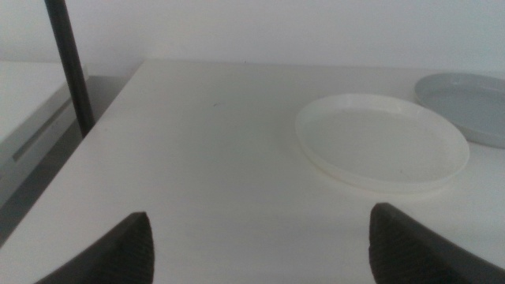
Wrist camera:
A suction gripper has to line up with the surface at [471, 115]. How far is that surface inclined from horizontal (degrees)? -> 1°
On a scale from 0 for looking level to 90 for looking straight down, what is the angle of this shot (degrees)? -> 33°
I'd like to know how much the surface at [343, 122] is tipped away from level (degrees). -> 1°
